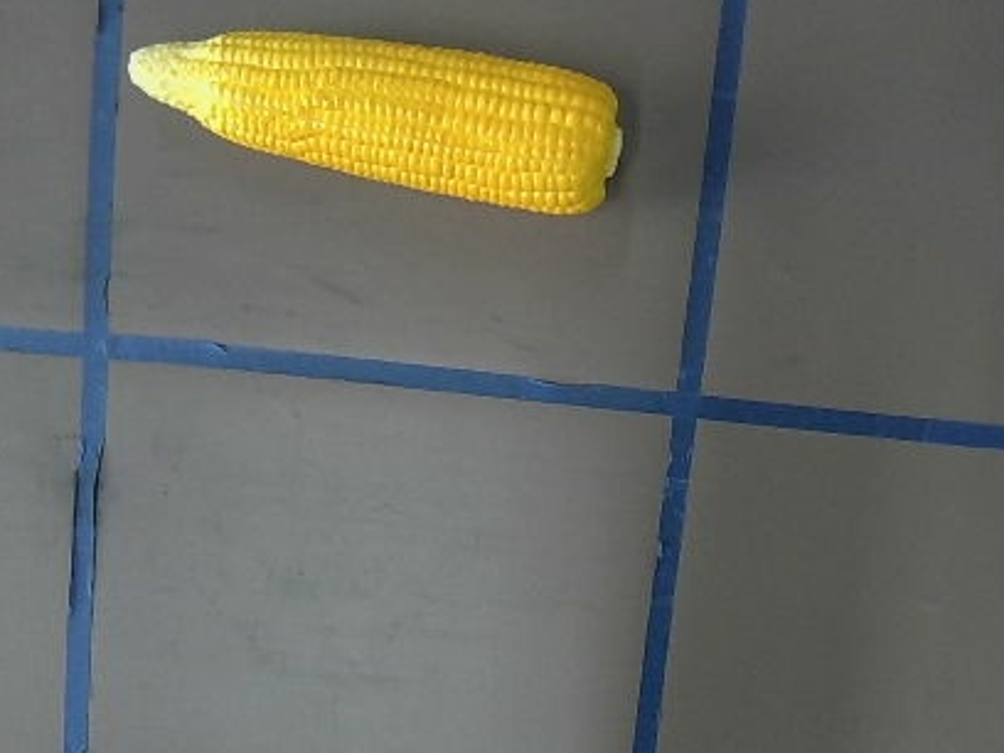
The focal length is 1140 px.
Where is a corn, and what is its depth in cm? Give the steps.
Position in the image: (439, 121)
Endpoints: (128, 63), (618, 152)
Size in pixels = √((618 − 128)² + (152 − 63)²) = 498 px
True size ≈ 18.5 cm
Depth = focal length × true size / size in pixels = 1140 × 18.5 / 498 = 42.3 cm
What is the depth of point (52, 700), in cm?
48.6
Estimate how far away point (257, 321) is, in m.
0.462
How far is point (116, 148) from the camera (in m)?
0.453
